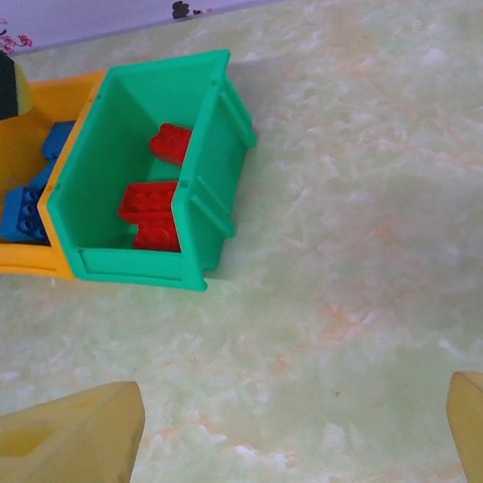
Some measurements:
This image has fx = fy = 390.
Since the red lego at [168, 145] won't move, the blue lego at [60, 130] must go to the right in the image to meet it.
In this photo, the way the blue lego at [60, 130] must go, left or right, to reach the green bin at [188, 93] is right.
